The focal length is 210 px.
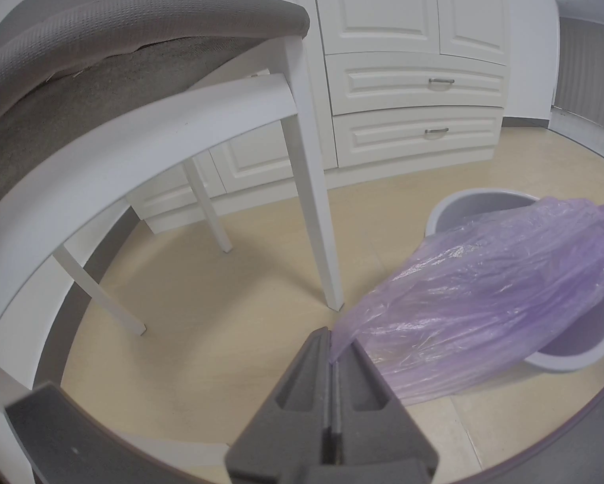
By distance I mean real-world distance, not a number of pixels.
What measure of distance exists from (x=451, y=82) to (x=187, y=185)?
0.99m

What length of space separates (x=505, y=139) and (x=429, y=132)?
920mm

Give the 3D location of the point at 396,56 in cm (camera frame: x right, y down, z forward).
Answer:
(26.8, -55.3, 42.4)

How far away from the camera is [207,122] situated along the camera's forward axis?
111 mm

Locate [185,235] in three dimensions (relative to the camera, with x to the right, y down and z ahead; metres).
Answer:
(-0.437, -0.019, 0.722)

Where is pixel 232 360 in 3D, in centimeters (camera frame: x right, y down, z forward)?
(-13.6, 22.5, 35.8)

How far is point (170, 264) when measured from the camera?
0.62m

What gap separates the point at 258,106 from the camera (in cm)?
13.4

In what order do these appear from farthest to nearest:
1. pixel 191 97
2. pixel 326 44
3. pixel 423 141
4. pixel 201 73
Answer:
pixel 423 141 → pixel 326 44 → pixel 201 73 → pixel 191 97

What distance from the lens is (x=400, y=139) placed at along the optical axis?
617 mm

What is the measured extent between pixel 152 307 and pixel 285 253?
403mm

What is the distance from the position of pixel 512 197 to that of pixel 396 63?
54.9 cm

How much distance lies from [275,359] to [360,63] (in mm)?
758

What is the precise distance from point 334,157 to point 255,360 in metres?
0.62

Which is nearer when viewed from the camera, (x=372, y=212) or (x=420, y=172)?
(x=372, y=212)

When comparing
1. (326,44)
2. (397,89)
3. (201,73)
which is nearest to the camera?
(201,73)

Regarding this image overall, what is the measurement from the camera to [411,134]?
604 mm

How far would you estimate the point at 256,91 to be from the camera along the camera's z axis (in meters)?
0.13

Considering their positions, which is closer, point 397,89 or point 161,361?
point 161,361

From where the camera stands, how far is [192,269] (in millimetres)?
576

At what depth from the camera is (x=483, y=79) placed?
17.16 inches

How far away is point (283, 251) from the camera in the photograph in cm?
54.9

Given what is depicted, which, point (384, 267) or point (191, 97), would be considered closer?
point (191, 97)
